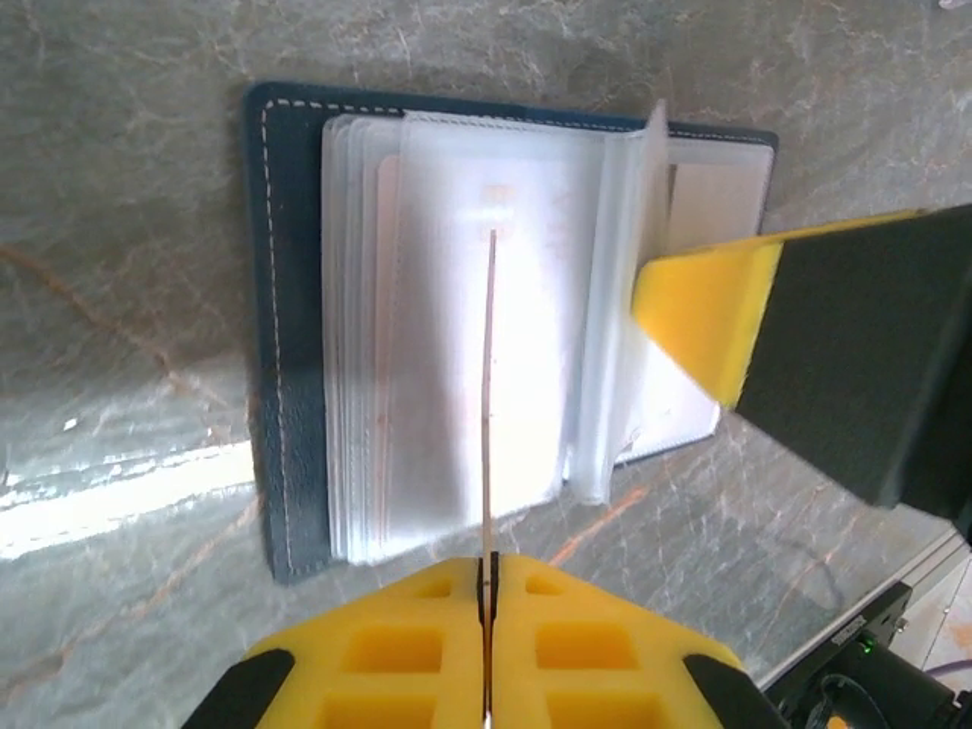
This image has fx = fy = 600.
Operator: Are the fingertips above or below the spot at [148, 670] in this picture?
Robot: Above.
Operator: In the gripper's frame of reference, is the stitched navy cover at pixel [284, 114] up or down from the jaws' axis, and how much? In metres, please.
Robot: Up 0.066 metres.
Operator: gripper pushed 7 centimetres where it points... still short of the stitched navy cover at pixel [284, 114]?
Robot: No.
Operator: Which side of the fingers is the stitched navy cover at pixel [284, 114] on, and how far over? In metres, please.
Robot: Left 0.035 metres.
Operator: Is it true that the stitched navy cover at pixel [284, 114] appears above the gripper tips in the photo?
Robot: Yes.
